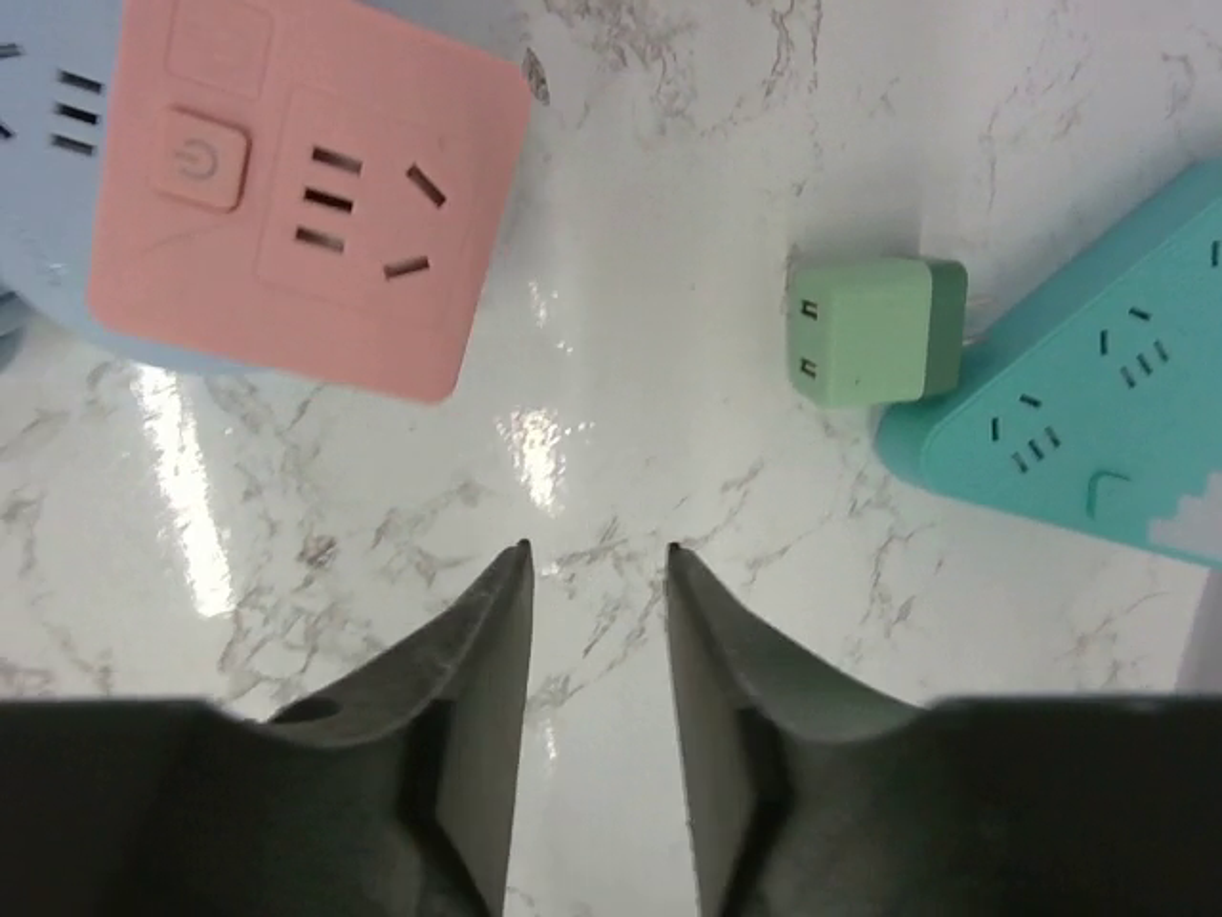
Operator: Quick one: depth of the pink cube socket?
Robot: 11.8cm
Operator: Please compute the straight-line distance between the teal power strip at (1098,383) and the green adapter at (869,331).
Robot: 7.9cm
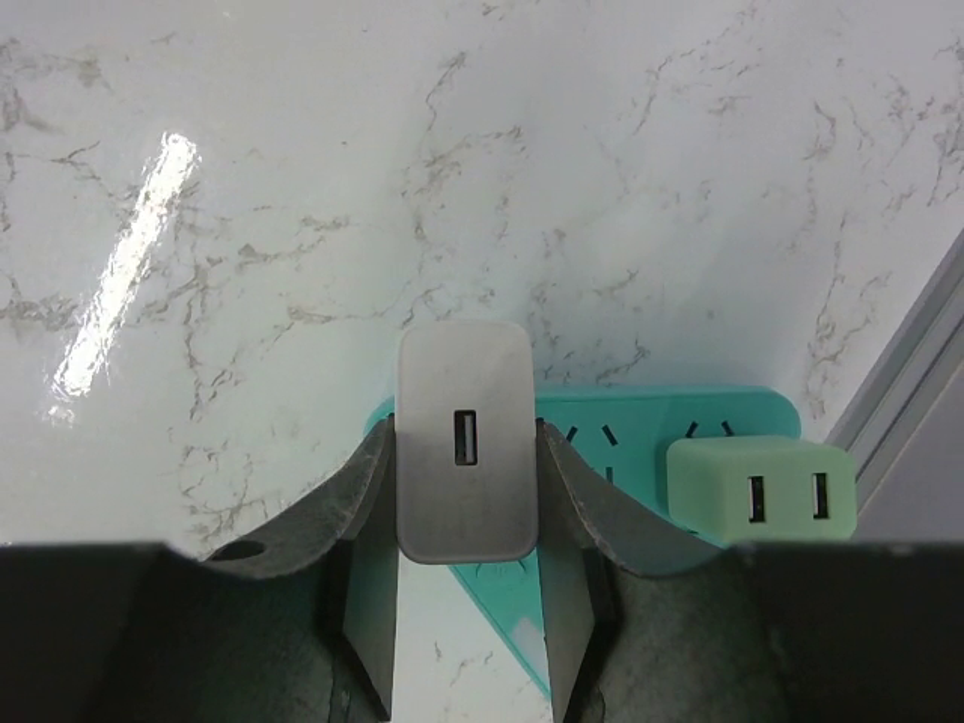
Operator: Quick one: depth of the metal frame rail?
Robot: 24.4cm
Operator: Please compute the straight-line distance between the teal power strip at (663,430) and the white USB charger plug at (464,460).
Robot: 9.7cm
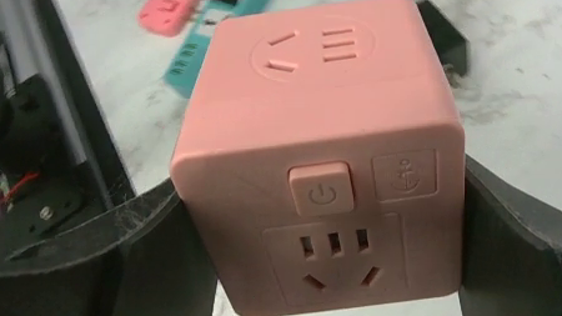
Operator: Quick one: depth of the black plug?
Robot: 40.3cm
Operator: Please compute the straight-line distance between the black plug at (446,45) and the pink cube socket at (326,151).
Robot: 32.4cm
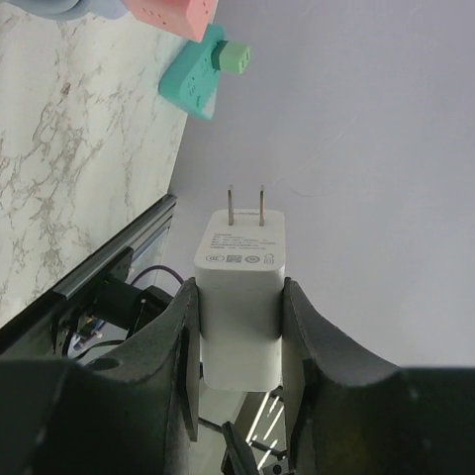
Operator: Quick one: depth of the white charger plug?
Robot: 13.0cm
